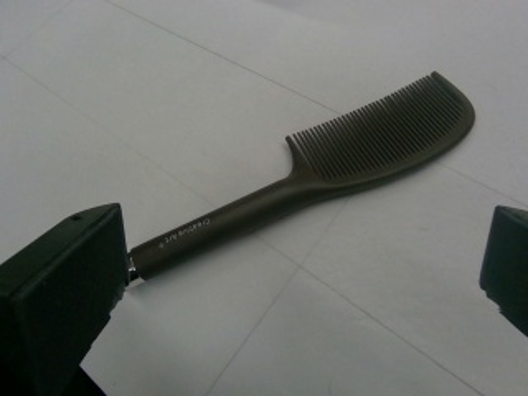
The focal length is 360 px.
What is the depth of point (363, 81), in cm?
23.0
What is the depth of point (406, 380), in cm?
16.1
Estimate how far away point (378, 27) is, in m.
0.25
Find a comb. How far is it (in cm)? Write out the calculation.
Position in the image: (317, 177)
Edge pixels: (146, 241), (468, 101)
Apparent span = √((468 - 146)² + (241 - 101)²) = 351 px
Actual span ≈ 20.5 cm
Distance from the camera = focal length · actual span / apparent span = 360 · 20.5 / 351 = 21.0 cm
